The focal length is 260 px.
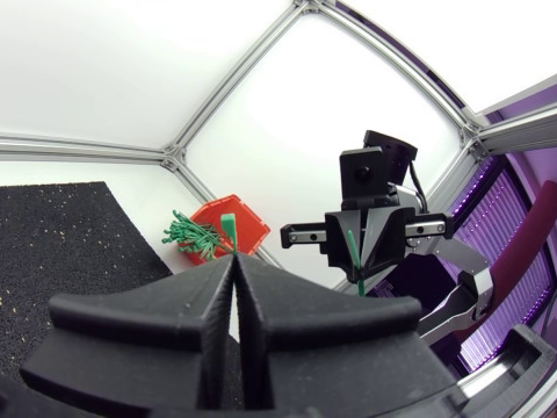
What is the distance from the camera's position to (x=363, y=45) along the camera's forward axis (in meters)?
0.69

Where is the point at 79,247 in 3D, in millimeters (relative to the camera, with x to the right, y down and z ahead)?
(-302, 67, 319)

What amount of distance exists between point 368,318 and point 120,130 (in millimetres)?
709

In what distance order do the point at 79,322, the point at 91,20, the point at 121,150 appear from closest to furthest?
1. the point at 79,322
2. the point at 91,20
3. the point at 121,150

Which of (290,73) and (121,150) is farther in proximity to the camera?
(290,73)

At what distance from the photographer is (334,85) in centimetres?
72.6

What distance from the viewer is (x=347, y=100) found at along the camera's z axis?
725 millimetres

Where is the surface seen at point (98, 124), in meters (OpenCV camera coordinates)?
(-0.418, -0.195, 0.488)

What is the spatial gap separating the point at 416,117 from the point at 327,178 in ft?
1.11

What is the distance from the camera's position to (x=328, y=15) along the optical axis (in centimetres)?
67.7

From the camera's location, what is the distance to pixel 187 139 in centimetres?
81.2

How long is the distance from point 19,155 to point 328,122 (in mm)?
788

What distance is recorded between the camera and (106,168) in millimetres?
538

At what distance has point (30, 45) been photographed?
0.689ft

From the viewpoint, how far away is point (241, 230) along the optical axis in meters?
0.72

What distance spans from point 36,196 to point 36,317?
21.8 cm

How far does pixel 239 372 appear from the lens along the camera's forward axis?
15.47 inches

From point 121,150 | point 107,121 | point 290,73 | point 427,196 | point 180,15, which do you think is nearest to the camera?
point 180,15

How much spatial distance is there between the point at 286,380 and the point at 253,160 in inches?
31.32

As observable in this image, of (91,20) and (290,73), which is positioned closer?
(91,20)

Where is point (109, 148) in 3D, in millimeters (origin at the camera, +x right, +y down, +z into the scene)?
(-416, -149, 544)

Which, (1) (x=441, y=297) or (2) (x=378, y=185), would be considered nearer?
(2) (x=378, y=185)

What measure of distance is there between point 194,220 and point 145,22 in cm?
43.2
